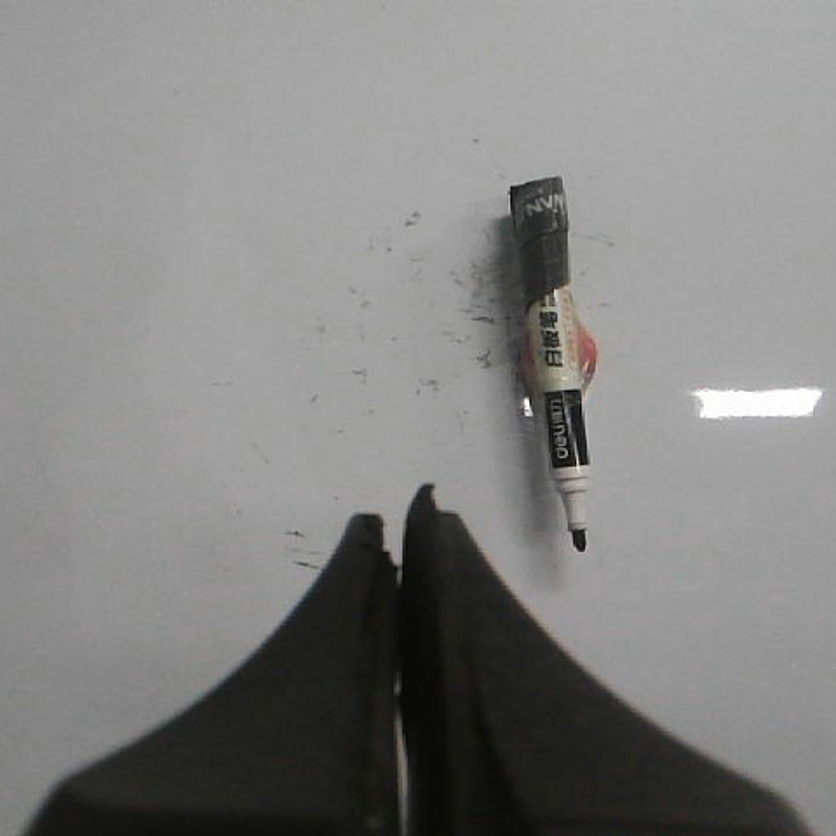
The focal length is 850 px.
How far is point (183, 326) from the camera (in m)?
0.353
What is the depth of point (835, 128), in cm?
34.2
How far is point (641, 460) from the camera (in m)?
0.337
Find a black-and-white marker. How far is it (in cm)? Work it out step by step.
Position in the image: (556, 377)
Endpoints: (547, 178), (570, 535)
Apparent size = sqrt((570 - 547)^2 + (535 - 178)^2) = 358 px
Actual size ≈ 13.2 cm
Depth = focal length * actual size / apparent size = 850 * 13.2 / 358 = 31.3 cm
